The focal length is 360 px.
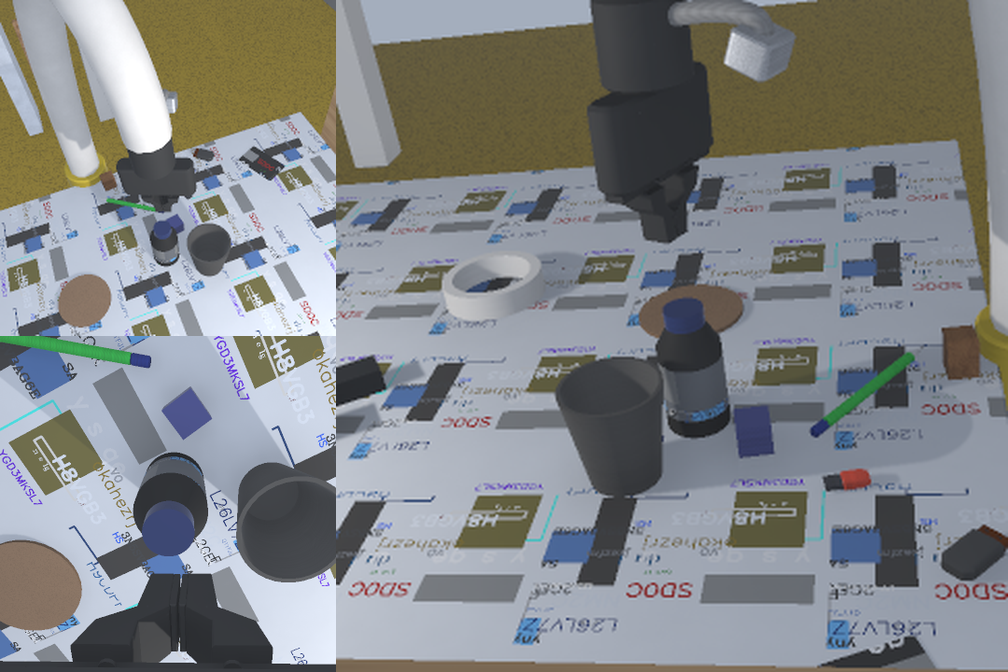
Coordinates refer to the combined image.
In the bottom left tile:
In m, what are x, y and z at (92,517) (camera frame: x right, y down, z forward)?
(-0.064, 0.012, 0.314)

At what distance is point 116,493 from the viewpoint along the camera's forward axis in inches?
11.99

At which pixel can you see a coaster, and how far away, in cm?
[27,585], 33.7 cm

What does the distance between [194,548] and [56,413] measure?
0.158 meters

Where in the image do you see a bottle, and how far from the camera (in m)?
[171,504], 0.207 m

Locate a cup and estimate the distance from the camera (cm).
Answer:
(290, 523), 28.7 cm

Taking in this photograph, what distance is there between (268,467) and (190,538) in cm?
9.8

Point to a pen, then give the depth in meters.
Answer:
(76, 349), 0.258 meters

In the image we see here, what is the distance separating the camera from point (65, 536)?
321 mm

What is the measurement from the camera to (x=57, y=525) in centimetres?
31.8

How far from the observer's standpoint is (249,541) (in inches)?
10.11

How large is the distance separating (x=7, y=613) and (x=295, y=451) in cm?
29.8

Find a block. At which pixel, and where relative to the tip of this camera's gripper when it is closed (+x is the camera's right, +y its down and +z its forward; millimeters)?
(187, 413), offset (8, -101, 106)

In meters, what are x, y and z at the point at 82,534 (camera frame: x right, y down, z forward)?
(-0.074, 0.026, 0.320)

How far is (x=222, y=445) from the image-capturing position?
0.285m

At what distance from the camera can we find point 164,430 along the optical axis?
283mm

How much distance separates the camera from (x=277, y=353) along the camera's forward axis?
0.258 metres

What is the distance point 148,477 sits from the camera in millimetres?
243
